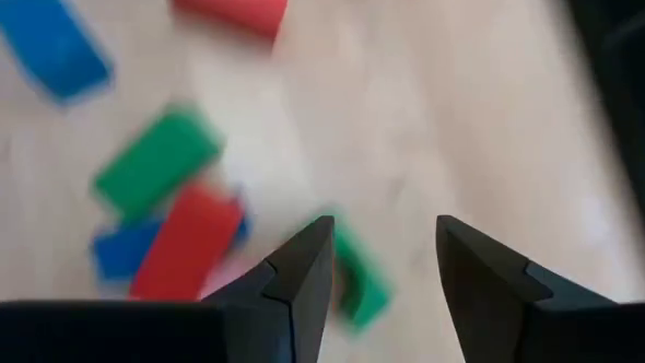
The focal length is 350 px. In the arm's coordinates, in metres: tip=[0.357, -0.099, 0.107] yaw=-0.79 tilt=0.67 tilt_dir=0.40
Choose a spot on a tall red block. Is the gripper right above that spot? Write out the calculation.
Tall red block: pixel (192, 241)
Going straight down, the gripper lands at: (317, 242)
Offset right in the image ≈ -0.064 m
Offset up in the image ≈ -0.002 m
Image right, in the arm's axes = (cos(yaw), sin(yaw)) = (cos(-0.79), sin(-0.79)) = (0.704, -0.710)
Image up, in the arm's axes = (-sin(yaw), cos(yaw)) = (0.710, 0.704)
Move = offset right * image right + offset up * image up = -0.064 * (0.704, -0.710) + (-0.002) * (0.710, 0.704) = (-0.046, 0.044) m
New position = tip + move = (0.357, -0.099) + (-0.046, 0.044) = (0.311, -0.055) m
Distance to move = sqrt((-0.046)^2 + 0.044^2) = 0.064 m
Lined up (within 0.02 m)? 0.064 >= 0.02, so no
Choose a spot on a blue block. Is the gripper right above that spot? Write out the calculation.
Blue block: pixel (49, 44)
Going straight down, the gripper lands at: (317, 242)
Offset right in the image ≈ -0.140 m
Offset up in the image ≈ 0.091 m
Image right, in the arm's axes = (cos(yaw), sin(yaw)) = (cos(-0.79), sin(-0.79)) = (0.704, -0.710)
Image up, in the arm's axes = (-sin(yaw), cos(yaw)) = (0.710, 0.704)
Move = offset right * image right + offset up * image up = -0.140 * (0.704, -0.710) + 0.091 * (0.710, 0.704) = (-0.034, 0.163) m
New position = tip + move = (0.357, -0.099) + (-0.034, 0.163) = (0.323, 0.064) m
Distance to move = sqrt((-0.034)^2 + 0.163^2) = 0.167 m
Lined up (within 0.02 m)? 0.167 >= 0.02, so no
